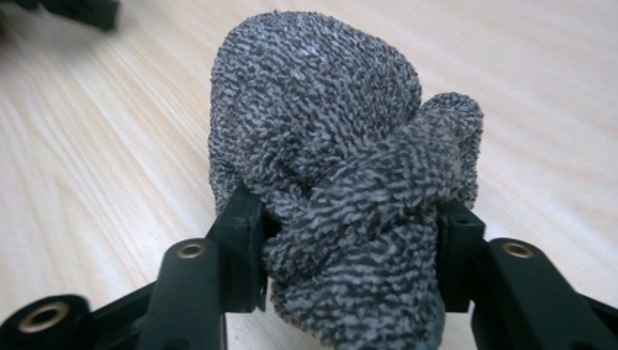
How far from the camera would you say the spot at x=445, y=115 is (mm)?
Somewhere near 90 millimetres.
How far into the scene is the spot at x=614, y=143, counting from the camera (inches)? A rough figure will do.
6 inches.
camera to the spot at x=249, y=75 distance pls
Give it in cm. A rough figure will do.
Depth: 9 centimetres.
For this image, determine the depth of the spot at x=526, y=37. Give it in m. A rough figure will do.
Roughly 0.19 metres.
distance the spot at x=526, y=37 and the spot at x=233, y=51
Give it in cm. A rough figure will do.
Somewhere around 19 centimetres.
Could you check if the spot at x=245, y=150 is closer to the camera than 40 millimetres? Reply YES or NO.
NO
